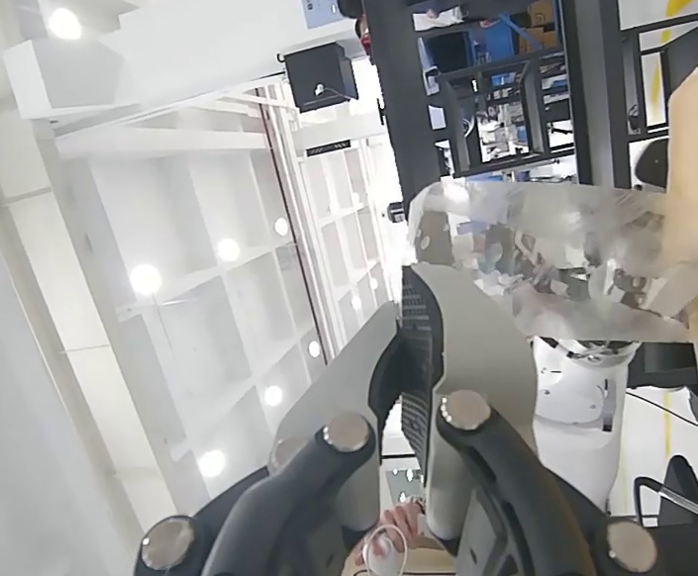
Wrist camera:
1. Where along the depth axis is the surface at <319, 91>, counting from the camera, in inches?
In this image, the depth of the surface at <319, 91> is roughly 141.3 inches.
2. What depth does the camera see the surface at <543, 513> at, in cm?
Measured from the camera, the surface at <543, 513> is 6.8 centimeters away.
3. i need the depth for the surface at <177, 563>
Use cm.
The distance between the lens and the surface at <177, 563> is 7.1 centimeters.
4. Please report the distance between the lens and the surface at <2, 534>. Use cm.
The surface at <2, 534> has a depth from the camera of 321.9 centimeters.
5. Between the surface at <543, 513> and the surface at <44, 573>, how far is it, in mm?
distance from the surface at <44, 573> to the surface at <543, 513> is roughly 4282 millimeters
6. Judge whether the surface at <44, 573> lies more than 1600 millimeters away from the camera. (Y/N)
Y.
